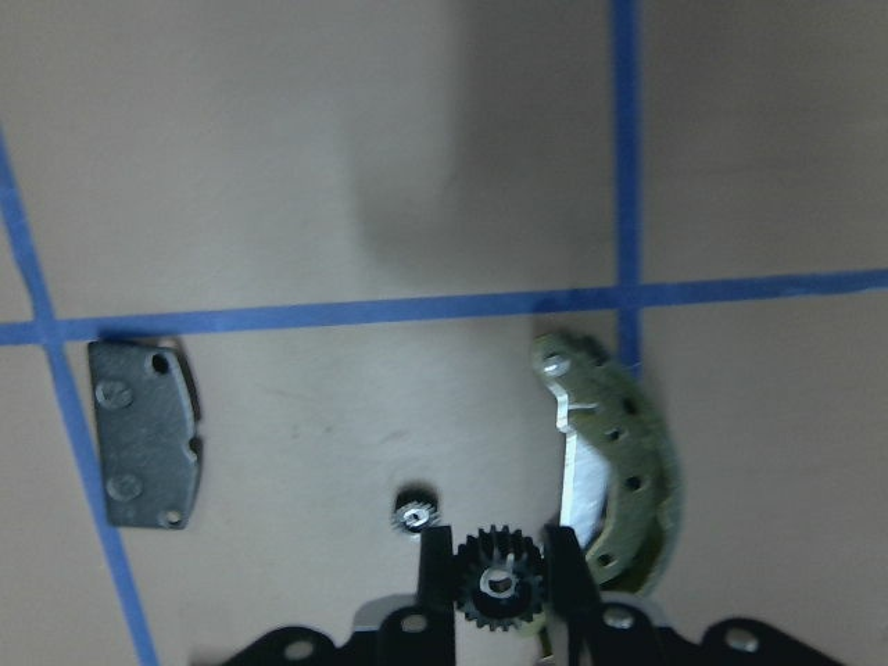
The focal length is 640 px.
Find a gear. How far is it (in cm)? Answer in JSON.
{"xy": [497, 561], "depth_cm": 14.1}
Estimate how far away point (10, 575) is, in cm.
30.9
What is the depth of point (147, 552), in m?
0.31
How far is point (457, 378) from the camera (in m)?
0.28
